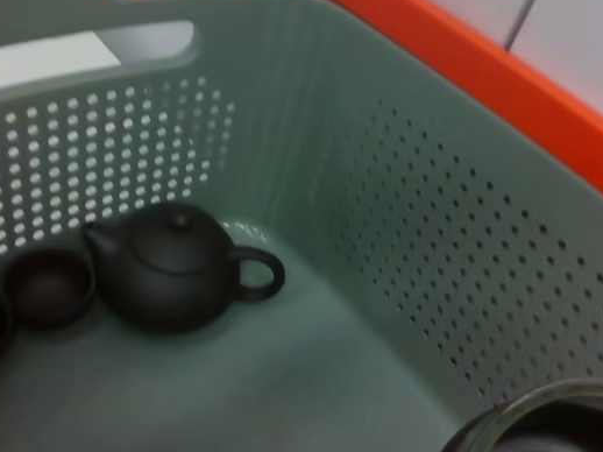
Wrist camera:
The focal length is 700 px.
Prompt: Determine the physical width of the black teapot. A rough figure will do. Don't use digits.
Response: eight centimetres

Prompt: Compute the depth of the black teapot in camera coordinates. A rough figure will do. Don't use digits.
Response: thirty-six centimetres

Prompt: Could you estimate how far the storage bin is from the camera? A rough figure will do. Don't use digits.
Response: thirty-five centimetres

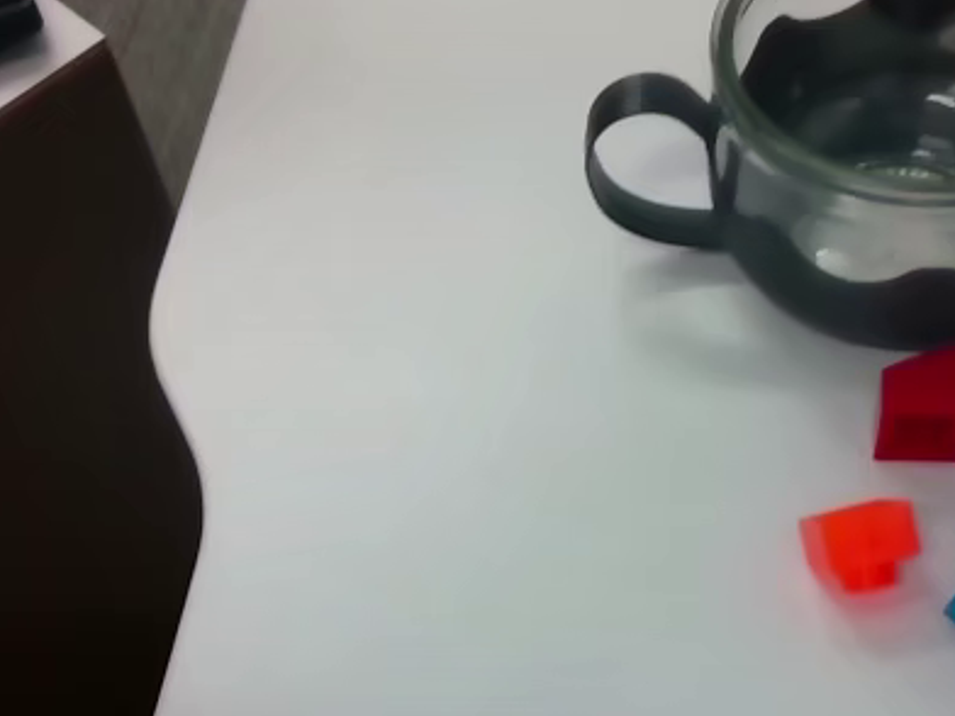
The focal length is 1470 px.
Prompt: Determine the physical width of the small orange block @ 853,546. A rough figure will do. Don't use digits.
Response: two centimetres

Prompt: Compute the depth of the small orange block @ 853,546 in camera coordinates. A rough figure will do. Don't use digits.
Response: twenty-four centimetres

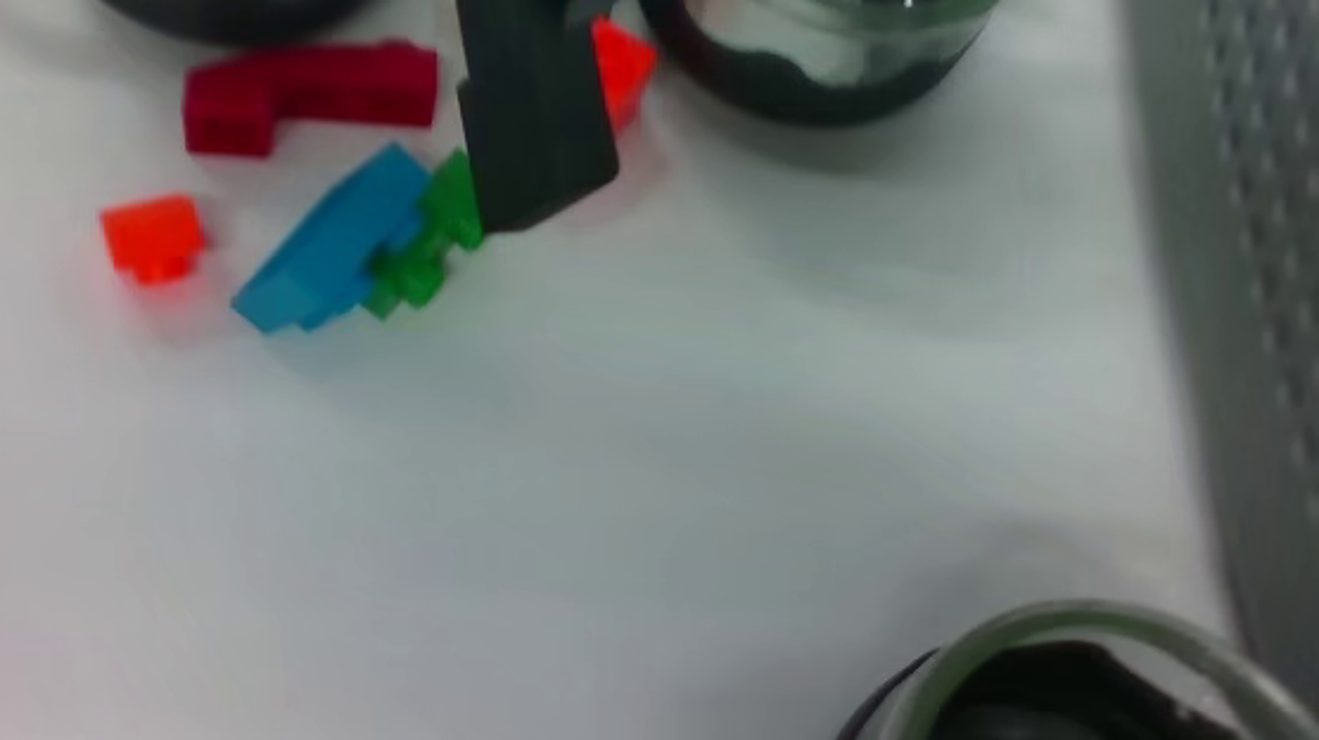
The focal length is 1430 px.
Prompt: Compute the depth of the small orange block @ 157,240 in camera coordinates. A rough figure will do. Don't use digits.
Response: twenty-five centimetres

